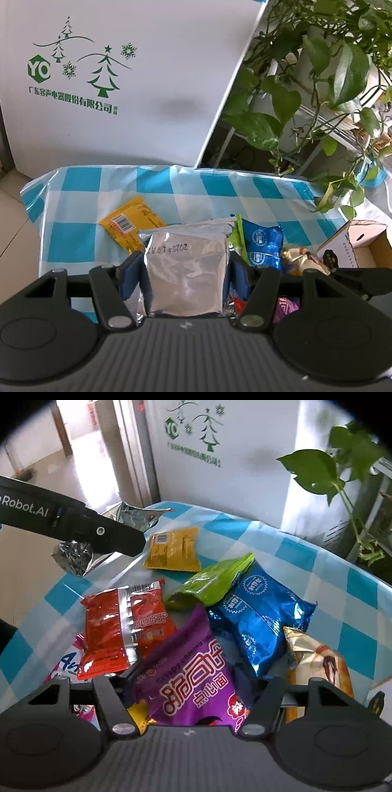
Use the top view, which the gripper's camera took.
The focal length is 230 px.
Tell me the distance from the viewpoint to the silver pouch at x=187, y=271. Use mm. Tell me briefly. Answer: 118 mm, roughly.
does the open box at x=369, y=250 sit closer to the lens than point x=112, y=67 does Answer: no
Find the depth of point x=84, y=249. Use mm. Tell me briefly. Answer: Depth: 223 mm.
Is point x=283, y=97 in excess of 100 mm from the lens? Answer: yes
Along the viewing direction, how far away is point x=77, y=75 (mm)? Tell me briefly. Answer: Close to 294 mm.
